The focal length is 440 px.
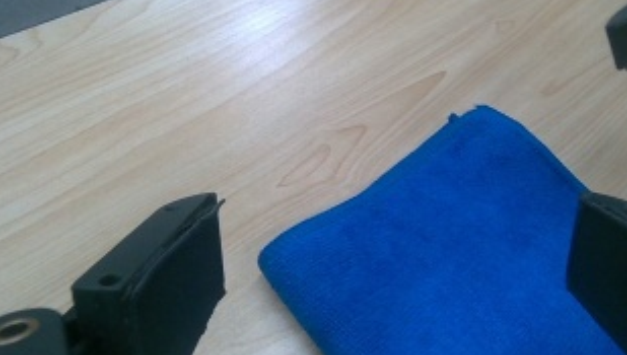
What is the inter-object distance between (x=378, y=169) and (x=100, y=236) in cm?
13.5

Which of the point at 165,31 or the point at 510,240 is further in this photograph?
the point at 165,31

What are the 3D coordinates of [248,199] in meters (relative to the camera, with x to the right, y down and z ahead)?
(-0.031, 0.011, 0.214)

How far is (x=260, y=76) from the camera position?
0.266m

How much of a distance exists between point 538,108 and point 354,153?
12.1cm

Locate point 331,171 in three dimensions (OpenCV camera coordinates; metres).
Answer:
(0.010, -0.003, 0.226)

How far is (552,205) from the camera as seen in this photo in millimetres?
212

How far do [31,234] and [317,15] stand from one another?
0.212m

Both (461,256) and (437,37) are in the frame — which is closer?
(461,256)

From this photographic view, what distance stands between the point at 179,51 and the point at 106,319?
237 mm

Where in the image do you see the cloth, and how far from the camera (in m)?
(465, 260), 0.195 m

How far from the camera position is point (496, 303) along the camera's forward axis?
0.599ft

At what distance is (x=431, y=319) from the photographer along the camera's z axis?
0.588 ft

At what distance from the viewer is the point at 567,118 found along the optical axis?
0.254 meters

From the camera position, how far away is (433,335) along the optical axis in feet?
0.575

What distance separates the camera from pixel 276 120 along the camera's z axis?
0.804 ft

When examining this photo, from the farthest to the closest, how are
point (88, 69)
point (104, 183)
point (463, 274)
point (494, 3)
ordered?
point (494, 3) → point (88, 69) → point (104, 183) → point (463, 274)

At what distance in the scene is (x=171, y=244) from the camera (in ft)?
0.255
